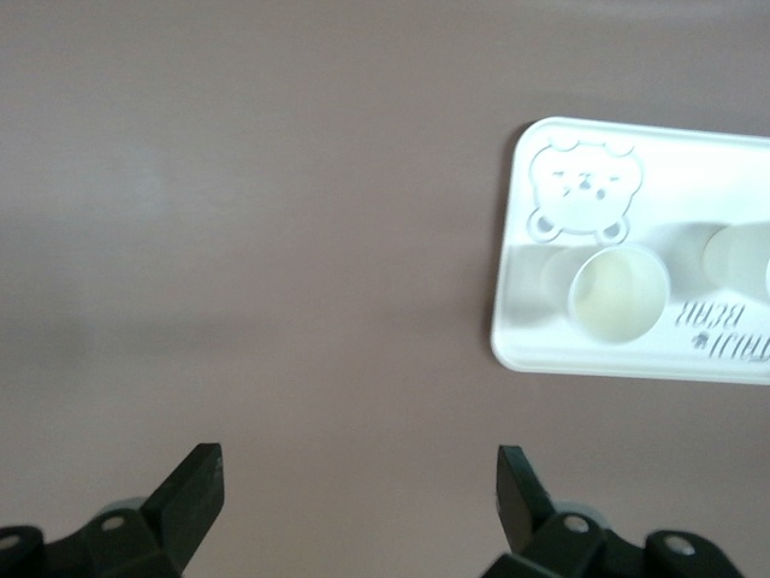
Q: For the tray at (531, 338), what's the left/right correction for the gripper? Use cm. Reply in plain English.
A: Just about 14.1 centimetres right.
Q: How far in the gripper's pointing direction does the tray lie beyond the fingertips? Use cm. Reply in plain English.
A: Something like 26.7 centimetres.
